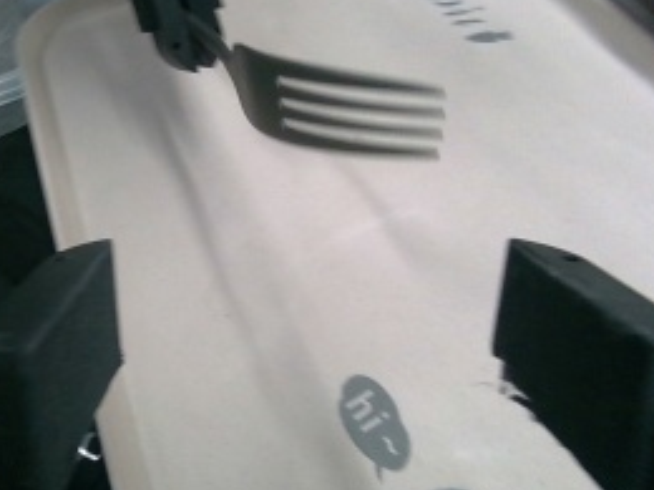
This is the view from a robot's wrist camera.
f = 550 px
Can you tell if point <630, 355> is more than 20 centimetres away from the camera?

No.

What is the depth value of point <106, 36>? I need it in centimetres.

28.1

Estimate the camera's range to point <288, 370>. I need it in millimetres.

193

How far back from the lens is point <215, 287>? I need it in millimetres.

208

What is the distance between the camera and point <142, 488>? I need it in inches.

6.7

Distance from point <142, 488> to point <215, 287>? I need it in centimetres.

7.5

